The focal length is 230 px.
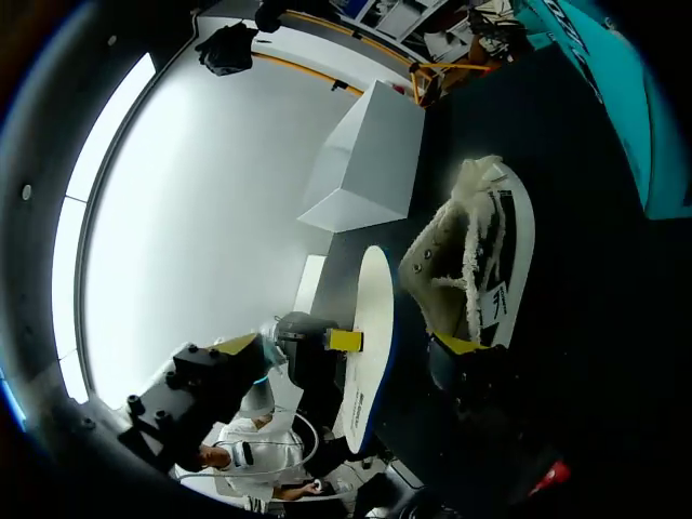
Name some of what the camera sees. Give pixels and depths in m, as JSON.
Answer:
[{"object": "shoe", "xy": [476, 265], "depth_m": 0.149}]

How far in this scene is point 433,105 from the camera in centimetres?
41.3

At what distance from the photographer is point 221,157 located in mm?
1299

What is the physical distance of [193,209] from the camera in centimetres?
125.2

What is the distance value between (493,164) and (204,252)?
1566 millimetres

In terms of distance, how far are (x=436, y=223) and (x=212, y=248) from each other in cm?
147.9

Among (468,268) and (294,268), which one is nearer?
(468,268)

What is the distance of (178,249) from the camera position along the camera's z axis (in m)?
1.22

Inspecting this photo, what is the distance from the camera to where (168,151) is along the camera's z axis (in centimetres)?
112.9

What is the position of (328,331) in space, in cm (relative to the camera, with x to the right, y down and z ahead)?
(-2.1, 8.0, 24.0)

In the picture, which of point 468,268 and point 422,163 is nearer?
point 468,268

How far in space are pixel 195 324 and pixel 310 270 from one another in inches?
36.21

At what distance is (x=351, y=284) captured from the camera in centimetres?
53.9

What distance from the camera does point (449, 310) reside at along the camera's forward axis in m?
0.22

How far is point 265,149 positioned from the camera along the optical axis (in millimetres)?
1417

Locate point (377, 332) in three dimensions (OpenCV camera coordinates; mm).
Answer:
(26, 65, 190)

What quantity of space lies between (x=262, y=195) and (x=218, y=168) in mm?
383

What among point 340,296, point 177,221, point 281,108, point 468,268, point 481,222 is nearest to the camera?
point 468,268
